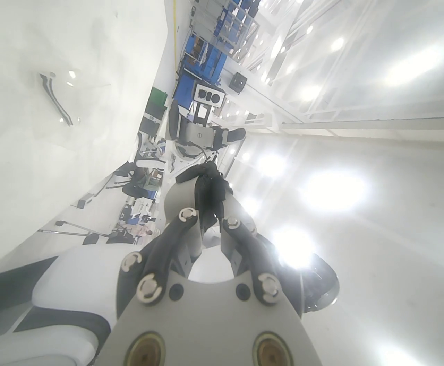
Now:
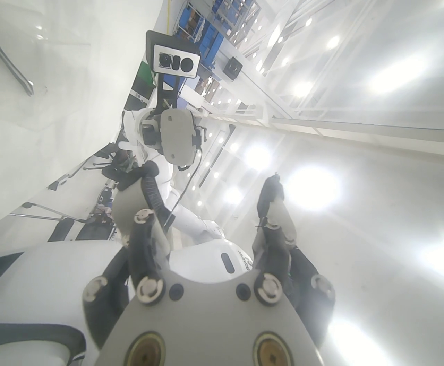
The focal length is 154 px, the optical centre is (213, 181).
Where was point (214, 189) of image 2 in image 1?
hidden
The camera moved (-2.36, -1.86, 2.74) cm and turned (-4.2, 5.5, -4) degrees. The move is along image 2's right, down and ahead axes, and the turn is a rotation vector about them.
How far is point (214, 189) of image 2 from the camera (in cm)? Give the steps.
Match in image 1: hidden, so can't triangulate
Estimated depth ≈ 526.2 cm
